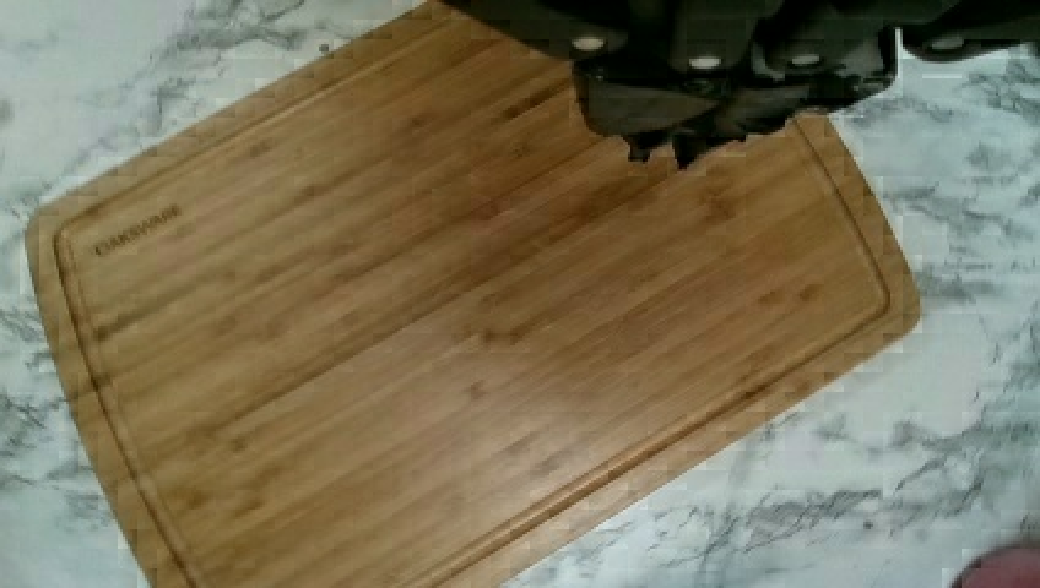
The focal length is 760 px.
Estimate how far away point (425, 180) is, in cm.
41.4
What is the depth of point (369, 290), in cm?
40.1
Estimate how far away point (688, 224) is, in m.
0.407
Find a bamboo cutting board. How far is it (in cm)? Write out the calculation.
Pixel: (420, 324)
Edge pixels: (337, 54), (585, 530)
Apparent size = √((585 - 337)² + (530 - 54)²) = 537 px
Physical size ≈ 29.3 cm
Distance from the camera = focal length × physical size / apparent size = 760 × 29.3 / 537 = 41.5 cm
